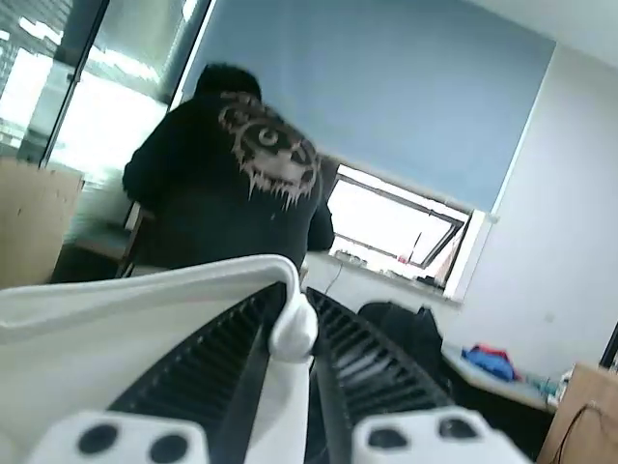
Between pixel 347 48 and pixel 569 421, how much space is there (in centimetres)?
168.2

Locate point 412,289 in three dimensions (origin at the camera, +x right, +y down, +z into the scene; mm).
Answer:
(410, 250, 1908)

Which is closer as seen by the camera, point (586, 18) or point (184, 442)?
point (184, 442)

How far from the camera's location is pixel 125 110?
1720 millimetres

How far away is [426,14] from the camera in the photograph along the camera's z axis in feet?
6.17

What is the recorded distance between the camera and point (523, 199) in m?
1.93

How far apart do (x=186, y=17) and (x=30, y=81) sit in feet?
2.21

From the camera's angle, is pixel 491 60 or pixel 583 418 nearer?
pixel 583 418

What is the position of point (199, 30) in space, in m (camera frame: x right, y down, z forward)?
(-0.496, -0.835, 1.810)

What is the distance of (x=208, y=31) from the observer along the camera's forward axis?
5.978 feet

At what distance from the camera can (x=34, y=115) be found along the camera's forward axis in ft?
4.59

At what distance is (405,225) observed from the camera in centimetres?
189.2

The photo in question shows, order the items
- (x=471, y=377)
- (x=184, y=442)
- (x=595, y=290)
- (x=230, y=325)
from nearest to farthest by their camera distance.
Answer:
(x=184, y=442) < (x=230, y=325) < (x=471, y=377) < (x=595, y=290)

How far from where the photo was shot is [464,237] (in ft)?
6.27

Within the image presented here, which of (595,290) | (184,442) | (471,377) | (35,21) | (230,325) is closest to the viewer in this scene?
(184,442)

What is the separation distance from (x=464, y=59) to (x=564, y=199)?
75.8 centimetres

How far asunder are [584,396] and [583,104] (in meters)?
1.24

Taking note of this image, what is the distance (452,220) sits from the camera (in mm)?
1905

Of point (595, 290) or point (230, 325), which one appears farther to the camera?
point (595, 290)

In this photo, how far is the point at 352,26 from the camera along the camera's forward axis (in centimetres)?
186.0

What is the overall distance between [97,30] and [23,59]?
26.0 centimetres

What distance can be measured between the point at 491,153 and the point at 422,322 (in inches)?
31.51

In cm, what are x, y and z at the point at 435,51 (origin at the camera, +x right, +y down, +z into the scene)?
(50.3, -77.7, 188.2)
